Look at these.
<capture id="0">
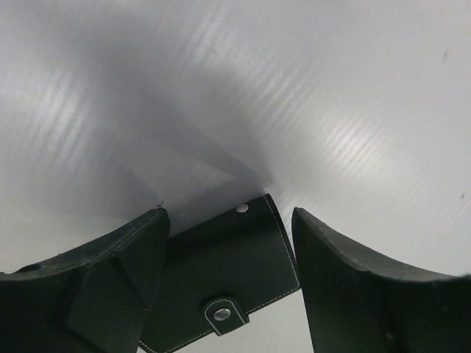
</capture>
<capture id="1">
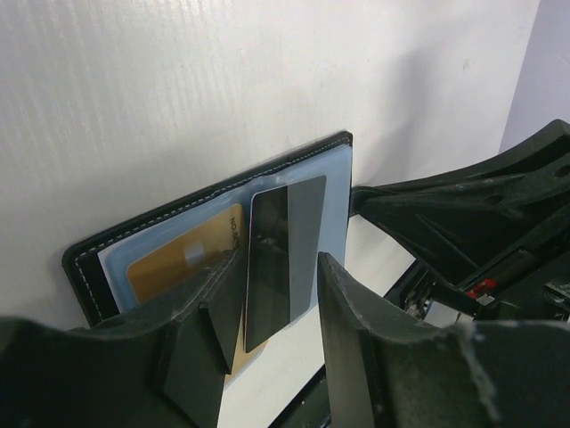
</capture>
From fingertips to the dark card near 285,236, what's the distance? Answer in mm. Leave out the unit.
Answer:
19
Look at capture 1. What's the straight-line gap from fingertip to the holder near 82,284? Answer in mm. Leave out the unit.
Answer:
72
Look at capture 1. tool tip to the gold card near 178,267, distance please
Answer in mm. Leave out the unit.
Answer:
40
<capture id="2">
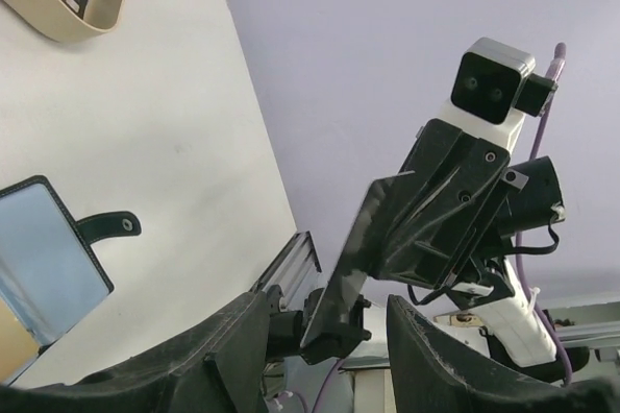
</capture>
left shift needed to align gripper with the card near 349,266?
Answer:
No
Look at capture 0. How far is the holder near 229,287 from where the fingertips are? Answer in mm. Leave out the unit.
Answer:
46
